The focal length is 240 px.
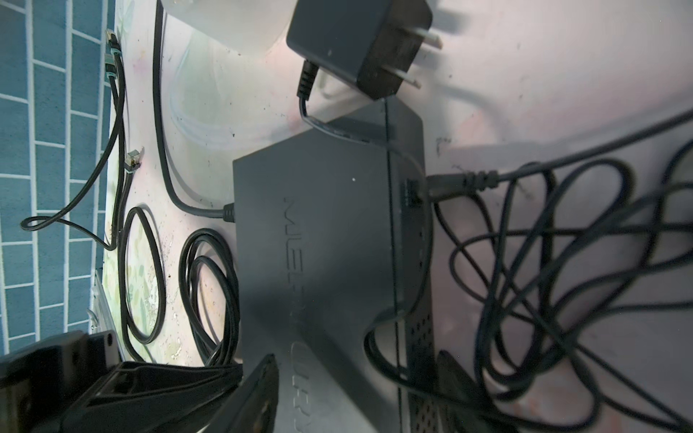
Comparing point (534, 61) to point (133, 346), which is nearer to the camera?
point (534, 61)

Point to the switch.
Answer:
[329, 244]

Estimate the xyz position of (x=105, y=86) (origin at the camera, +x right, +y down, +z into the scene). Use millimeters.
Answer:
(-474, -253, 468)

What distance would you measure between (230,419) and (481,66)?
0.127 meters

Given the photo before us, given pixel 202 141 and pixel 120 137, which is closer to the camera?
pixel 202 141

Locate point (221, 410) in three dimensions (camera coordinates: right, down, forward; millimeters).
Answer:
(-37, 48, 68)

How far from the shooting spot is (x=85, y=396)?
11.5 centimetres

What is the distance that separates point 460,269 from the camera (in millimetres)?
91

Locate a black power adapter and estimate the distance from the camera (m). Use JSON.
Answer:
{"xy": [360, 40], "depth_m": 0.081}

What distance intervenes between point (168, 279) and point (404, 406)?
31.0 cm

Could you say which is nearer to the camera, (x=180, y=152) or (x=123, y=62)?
(x=180, y=152)

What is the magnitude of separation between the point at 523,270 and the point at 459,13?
3.42 inches

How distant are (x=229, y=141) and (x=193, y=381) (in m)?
0.154

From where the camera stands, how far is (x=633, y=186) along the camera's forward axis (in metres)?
0.064

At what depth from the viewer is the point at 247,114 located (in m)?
0.173

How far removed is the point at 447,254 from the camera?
0.307ft

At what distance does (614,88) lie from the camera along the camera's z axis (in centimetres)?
6.6

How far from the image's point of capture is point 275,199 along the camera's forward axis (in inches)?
4.37

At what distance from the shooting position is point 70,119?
453 millimetres
